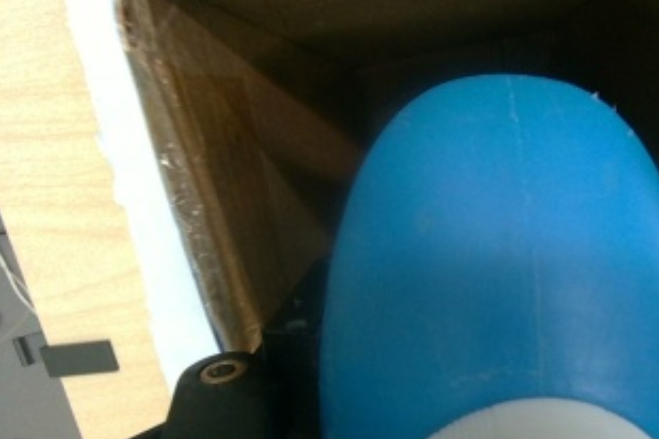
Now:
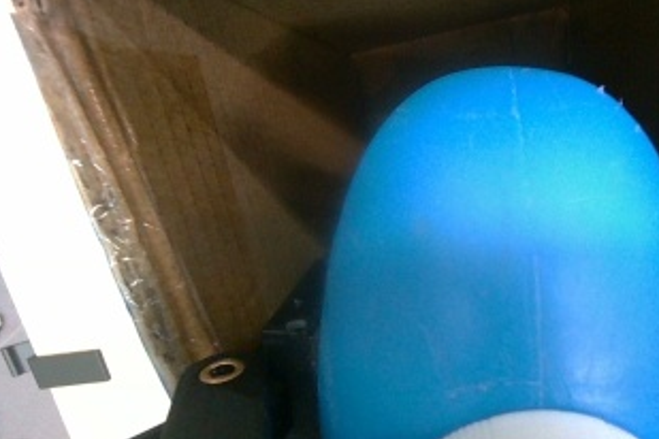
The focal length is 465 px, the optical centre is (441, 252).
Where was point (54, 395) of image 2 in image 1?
[64, 384]
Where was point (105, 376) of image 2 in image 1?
[114, 366]
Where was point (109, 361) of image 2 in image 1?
[118, 351]
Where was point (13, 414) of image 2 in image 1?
[23, 403]
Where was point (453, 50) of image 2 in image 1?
[452, 61]
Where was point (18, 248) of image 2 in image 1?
[34, 241]
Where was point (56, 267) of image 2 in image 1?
[71, 260]
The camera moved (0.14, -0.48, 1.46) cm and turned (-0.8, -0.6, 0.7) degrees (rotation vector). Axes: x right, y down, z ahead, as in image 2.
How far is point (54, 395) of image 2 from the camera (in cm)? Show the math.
Same point in image 1: (64, 384)
Lens distortion: small
Corrected for the turn = (64, 384) rotated by (0.8, 0.6, -0.7) degrees = (75, 380)
Parallax in x = 75 − 54 = 21 px
Pixels from centre = 75 − 441 = -366 px
Depth = (focal length × move right − pixels from centre × move ahead) / parallax = (465 × 0.14 − (-366) × 1.46) / 21 = (65.1 − (-534.36)) / 21 = 599.46 / 21 = 28.5 cm
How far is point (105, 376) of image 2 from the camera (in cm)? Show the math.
Same point in image 1: (114, 366)
Lens distortion: small
Corrected for the turn = (114, 366) rotated by (0.8, 0.6, -0.7) degrees = (124, 362)
Parallax in x = 124 − 105 = 19 px
Pixels from centre = 124 − 441 = -317 px
Depth = (focal length × move right − pixels from centre × move ahead) / parallax = (465 × 0.14 − (-317) × 1.46) / 19 = (65.1 − (-462.82)) / 19 = 527.92 / 19 = 27.8 cm
